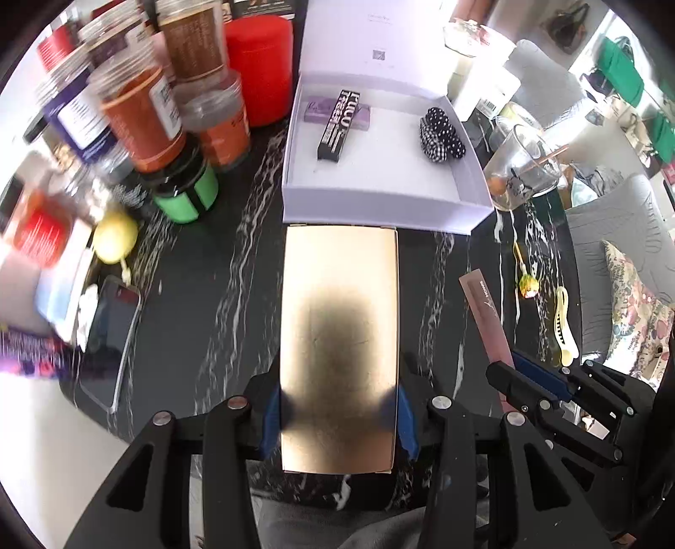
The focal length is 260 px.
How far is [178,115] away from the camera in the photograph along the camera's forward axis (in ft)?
0.536

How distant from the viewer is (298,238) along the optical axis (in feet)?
0.325

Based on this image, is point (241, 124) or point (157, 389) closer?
point (157, 389)

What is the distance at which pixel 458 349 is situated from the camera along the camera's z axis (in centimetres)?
24.8

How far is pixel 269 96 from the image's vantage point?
0.842 feet

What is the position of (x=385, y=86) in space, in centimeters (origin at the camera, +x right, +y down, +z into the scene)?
(7.2, -29.2, 29.3)

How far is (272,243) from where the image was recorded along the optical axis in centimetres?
25.8

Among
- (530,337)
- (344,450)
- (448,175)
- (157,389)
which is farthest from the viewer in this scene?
(448,175)

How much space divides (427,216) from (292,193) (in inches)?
5.60

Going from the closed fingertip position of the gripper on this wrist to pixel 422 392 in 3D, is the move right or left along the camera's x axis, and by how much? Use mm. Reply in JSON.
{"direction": "right", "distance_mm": 31}

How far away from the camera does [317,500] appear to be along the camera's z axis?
19.0 cm

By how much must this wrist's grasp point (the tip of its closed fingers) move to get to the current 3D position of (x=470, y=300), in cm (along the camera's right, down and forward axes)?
(8.7, -2.6, 2.1)

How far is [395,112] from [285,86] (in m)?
0.177

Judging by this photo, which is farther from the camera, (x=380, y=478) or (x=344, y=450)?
(x=380, y=478)

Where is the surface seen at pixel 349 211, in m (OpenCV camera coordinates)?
(0.013, -0.074, 0.252)

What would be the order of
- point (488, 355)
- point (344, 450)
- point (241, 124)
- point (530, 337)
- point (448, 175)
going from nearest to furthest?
point (344, 450)
point (488, 355)
point (241, 124)
point (530, 337)
point (448, 175)

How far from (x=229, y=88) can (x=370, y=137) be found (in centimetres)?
19.8

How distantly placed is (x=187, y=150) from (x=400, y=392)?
0.256 m

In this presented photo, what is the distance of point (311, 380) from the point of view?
0.295 ft

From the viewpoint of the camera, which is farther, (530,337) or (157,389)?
(530,337)

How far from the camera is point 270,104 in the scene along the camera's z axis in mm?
269

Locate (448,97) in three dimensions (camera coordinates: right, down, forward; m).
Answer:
(0.211, -0.354, 0.359)

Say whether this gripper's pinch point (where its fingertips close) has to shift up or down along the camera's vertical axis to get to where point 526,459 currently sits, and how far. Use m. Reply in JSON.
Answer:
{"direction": "down", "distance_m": 0.017}

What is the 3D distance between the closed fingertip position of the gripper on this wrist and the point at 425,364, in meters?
0.148

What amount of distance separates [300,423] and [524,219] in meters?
0.409

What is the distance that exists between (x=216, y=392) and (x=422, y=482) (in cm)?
23.0

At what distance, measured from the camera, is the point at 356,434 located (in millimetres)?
88
